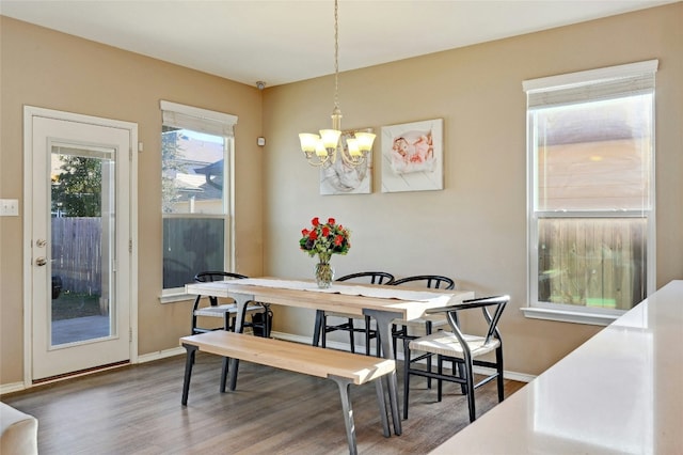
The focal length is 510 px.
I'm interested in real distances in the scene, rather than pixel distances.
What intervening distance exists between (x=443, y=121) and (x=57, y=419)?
3603 mm

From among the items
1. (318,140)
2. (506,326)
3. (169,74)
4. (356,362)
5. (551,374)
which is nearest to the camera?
(551,374)

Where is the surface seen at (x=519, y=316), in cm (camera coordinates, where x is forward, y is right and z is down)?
(401, 140, 70)

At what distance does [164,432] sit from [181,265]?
220cm

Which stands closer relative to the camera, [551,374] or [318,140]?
[551,374]

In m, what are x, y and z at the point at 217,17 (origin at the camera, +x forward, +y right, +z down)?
(3.73, -0.91, -1.54)

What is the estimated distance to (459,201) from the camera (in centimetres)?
432

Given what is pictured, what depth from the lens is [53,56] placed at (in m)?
3.99

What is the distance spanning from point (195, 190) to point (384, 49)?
2.29m

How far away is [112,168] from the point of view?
4.38 metres

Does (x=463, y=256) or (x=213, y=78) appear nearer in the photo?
(x=463, y=256)

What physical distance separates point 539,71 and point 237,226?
10.8 ft

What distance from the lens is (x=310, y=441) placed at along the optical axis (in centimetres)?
287

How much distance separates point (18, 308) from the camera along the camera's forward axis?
149 inches

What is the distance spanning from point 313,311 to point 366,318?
1.31 meters

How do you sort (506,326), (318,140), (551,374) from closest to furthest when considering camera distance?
1. (551,374)
2. (318,140)
3. (506,326)

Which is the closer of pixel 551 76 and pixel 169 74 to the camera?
pixel 551 76

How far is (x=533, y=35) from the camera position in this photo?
3.95 meters

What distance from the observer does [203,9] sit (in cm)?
359

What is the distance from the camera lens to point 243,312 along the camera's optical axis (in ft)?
12.2

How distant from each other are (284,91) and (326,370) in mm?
3686

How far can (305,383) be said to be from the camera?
394 cm

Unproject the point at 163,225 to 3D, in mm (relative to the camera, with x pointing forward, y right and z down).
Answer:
(4797, -1671, -15)
